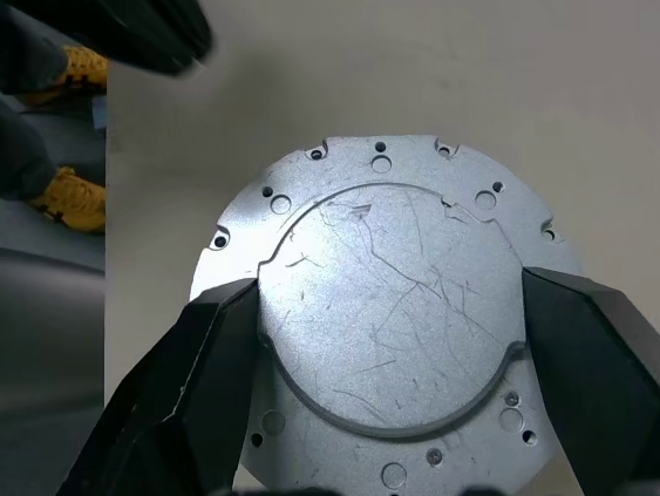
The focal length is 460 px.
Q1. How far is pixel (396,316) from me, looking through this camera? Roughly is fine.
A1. It's 9 centimeters away.

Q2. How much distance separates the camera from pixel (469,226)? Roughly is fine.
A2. Close to 10 centimeters.

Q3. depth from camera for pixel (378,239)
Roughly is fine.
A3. It's 10 centimeters away.

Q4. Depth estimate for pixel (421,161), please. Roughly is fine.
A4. Pixel (421,161) sits about 10 centimeters away.

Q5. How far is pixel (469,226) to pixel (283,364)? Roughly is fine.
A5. roughly 5 centimeters

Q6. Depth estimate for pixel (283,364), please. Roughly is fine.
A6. 9 centimeters.

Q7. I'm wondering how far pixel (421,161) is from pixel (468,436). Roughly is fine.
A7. Estimated: 6 centimeters.

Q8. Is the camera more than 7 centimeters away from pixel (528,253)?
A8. yep

